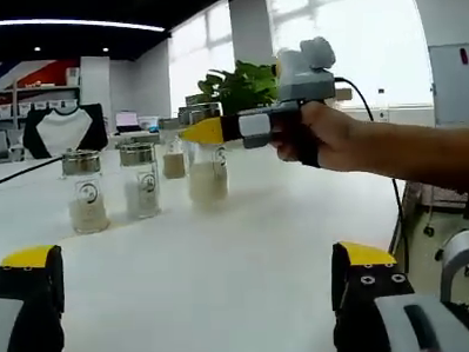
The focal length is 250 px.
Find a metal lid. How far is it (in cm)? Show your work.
Location: (135, 153)
Opposite edges: (120, 154), (153, 154)
Span in pixels = 153 - 120 = 33 px
True span ≈ 4.0 cm
Distance from the camera = focal length * true span / span in pixels = 250 * 4.0 / 33 = 30.3 cm
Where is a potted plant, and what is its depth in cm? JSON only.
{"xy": [245, 88], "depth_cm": 96.1}
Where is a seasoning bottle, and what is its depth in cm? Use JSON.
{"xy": [80, 164], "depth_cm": 23.6}
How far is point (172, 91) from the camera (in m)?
4.49
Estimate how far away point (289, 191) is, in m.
0.35
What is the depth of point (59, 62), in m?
4.59
